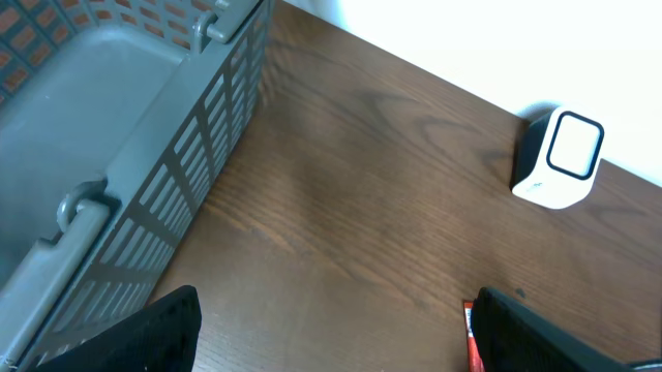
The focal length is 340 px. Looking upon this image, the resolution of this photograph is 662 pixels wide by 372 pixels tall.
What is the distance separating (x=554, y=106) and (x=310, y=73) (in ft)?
1.24

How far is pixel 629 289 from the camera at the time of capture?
48.9 cm

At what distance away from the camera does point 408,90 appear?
525 mm

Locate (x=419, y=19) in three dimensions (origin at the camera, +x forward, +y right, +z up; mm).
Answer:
(473, 122, 237)

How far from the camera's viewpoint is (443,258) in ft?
1.46

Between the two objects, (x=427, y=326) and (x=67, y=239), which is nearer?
(x=67, y=239)

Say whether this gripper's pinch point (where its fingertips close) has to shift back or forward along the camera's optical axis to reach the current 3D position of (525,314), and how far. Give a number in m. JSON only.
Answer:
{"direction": "back", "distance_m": 0.022}

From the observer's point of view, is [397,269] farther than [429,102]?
No

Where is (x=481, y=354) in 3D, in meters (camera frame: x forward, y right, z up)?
(0.090, 0.040, -0.046)

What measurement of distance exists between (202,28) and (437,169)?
1.262 ft

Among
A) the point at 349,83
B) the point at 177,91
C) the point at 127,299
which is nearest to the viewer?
the point at 177,91

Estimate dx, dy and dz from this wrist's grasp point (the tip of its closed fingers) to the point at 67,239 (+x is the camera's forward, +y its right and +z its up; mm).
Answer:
(42, -109, 12)

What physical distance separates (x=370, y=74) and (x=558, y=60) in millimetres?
255

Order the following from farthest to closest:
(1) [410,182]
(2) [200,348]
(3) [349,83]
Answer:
(3) [349,83] > (1) [410,182] > (2) [200,348]

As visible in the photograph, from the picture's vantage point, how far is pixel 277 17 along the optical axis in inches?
20.48

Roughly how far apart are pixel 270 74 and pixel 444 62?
268mm

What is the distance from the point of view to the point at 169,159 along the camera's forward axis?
0.644 ft

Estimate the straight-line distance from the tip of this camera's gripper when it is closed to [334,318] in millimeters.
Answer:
324

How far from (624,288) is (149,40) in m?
0.75

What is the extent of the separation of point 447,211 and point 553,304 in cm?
19.2

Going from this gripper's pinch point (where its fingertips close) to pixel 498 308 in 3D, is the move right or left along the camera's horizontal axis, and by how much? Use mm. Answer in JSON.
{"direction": "right", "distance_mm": 41}

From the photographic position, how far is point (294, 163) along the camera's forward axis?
0.45 metres

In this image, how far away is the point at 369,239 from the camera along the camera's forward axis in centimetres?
43.4

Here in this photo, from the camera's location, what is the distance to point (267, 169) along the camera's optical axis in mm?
437

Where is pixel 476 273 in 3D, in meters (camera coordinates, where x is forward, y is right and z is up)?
(0.448, 0.192, -0.117)

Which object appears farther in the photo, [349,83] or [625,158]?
[625,158]

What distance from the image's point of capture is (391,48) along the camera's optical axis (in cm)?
53.7
